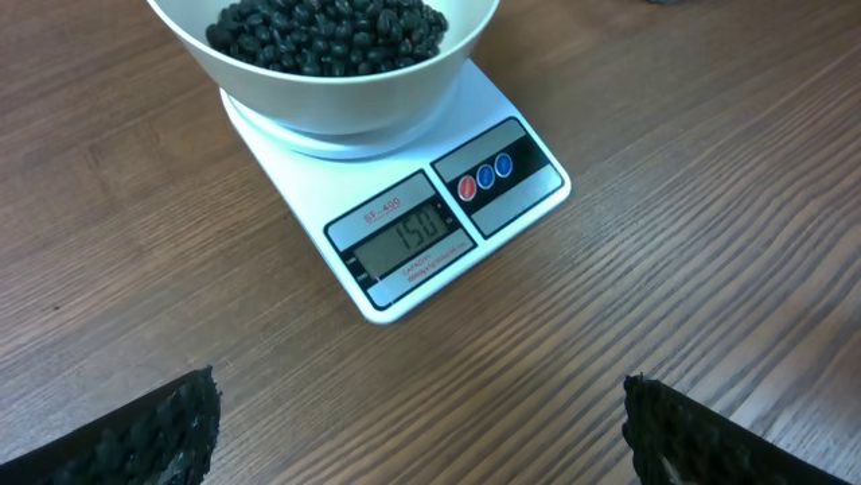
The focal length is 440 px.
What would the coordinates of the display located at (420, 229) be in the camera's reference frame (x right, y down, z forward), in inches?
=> [-0.3, -0.3, 9.6]
